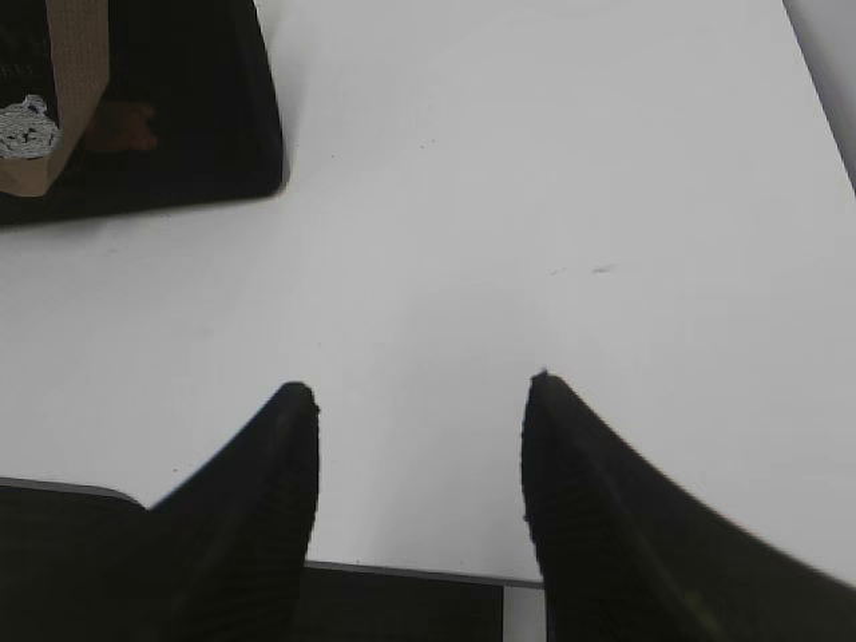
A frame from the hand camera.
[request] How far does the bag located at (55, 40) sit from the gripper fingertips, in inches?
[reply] roughly 11.4 in
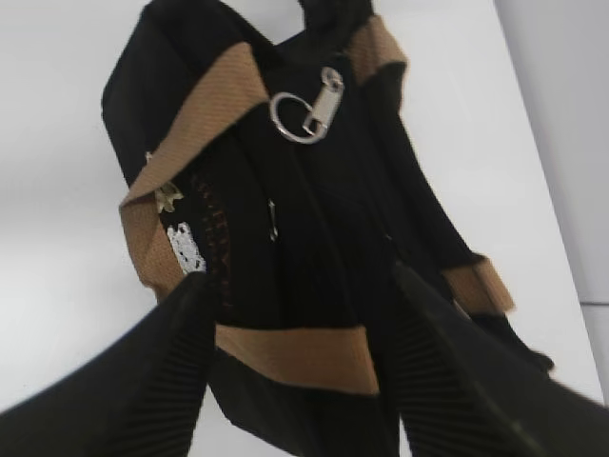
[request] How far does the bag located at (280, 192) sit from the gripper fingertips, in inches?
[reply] roughly 3.7 in
